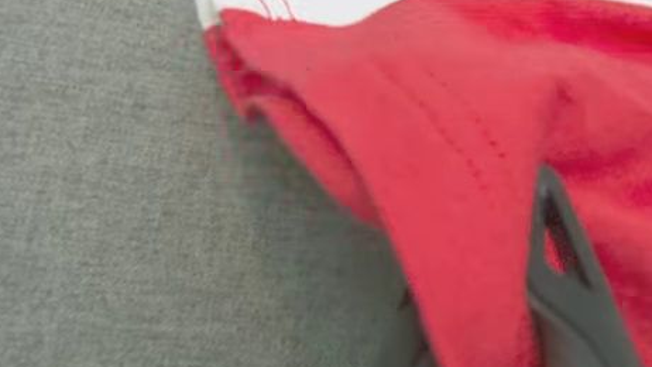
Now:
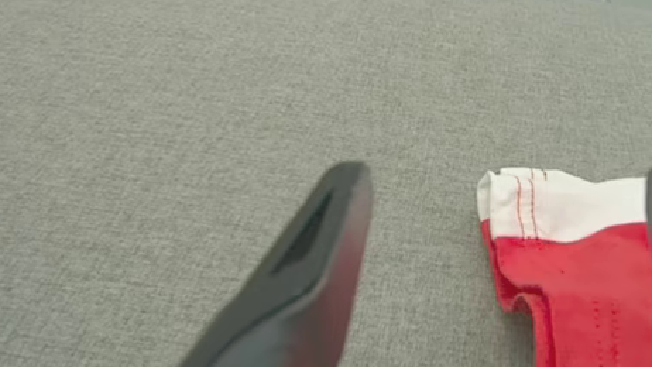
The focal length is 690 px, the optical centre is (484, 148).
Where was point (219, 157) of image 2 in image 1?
out of view
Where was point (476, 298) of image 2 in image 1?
[181, 159]
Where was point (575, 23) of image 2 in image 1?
out of view
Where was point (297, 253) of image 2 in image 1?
on the gripper
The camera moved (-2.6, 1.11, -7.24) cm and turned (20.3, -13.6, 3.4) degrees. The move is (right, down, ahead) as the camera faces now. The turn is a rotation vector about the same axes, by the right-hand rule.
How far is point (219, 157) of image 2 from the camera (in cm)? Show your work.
Same point in image 1: out of view, so can't triangulate
Depth by eye ~ 26.1 cm
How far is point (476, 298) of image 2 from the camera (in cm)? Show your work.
Same point in image 1: (181, 159)
Lens distortion: small
Corrected for the turn = (181, 159) rotated by (-20.3, 13.6, -3.4) degrees = (356, 420)
Disparity in y = 420 - 298 = 122 px
Pixels from centre = 420 - 148 = 272 px
Depth = (focal length * move down - pixels from centre * move ahead) / disparity = (690 * 1.11 - 272 * (-7.24)) / 122 = (765.9 - (-1969.28)) / 122 = 2735.18 / 122 = 22.4 cm
